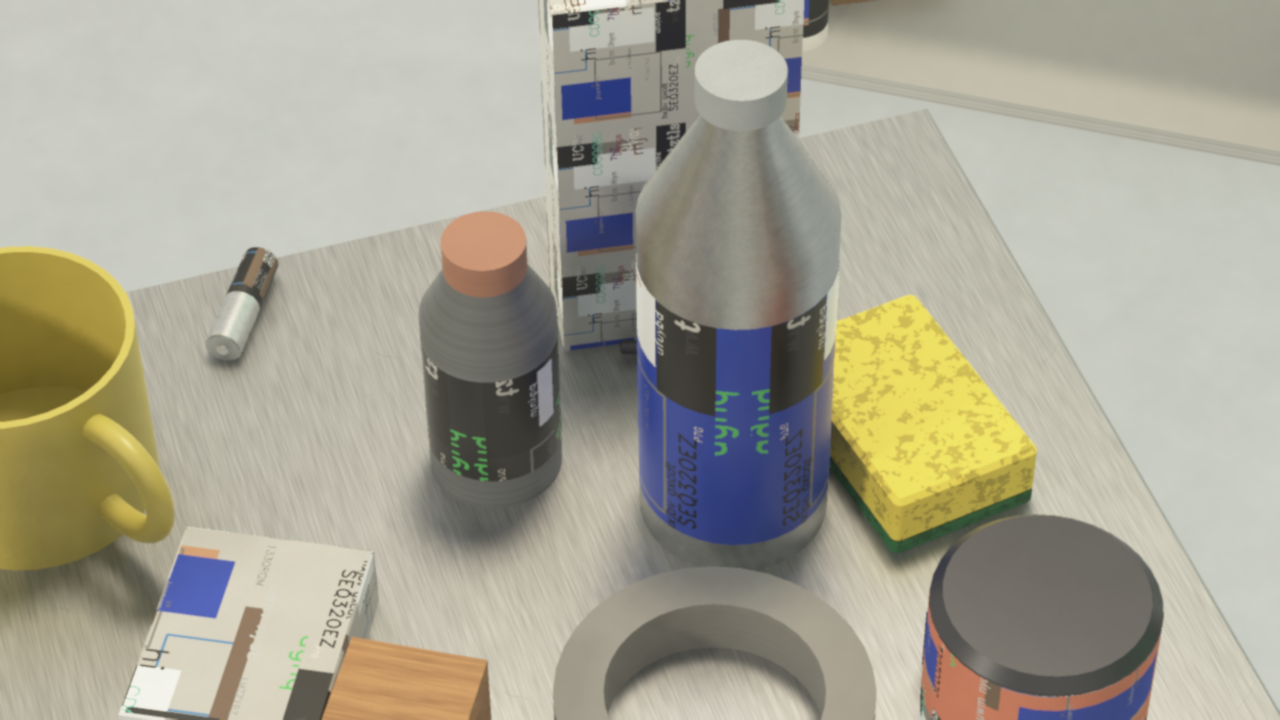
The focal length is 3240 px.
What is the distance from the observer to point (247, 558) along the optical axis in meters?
1.141

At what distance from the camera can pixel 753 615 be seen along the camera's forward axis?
1.131 metres

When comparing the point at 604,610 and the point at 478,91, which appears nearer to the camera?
the point at 604,610

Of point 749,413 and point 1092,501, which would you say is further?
point 1092,501

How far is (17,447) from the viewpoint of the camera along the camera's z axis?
1.129 meters

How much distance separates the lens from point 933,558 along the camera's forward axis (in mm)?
1176

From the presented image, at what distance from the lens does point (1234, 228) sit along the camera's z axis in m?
2.664

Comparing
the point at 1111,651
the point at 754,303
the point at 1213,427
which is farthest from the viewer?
the point at 1213,427

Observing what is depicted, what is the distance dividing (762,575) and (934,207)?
0.746ft

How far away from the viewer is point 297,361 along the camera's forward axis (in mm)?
1248

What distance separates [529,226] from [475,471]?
0.152 meters

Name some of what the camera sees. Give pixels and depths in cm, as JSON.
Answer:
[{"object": "bottle", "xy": [490, 366], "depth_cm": 114.0}, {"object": "battery", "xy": [242, 304], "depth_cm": 125.0}]

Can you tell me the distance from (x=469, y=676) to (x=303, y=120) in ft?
5.675

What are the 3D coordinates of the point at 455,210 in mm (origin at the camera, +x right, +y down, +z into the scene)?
(-153, -124, 2687)

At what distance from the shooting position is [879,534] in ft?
3.877

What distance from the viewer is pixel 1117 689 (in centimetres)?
100.6

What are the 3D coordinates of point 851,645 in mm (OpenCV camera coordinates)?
(73, 99, 1117)

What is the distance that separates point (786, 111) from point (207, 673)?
11.48 inches
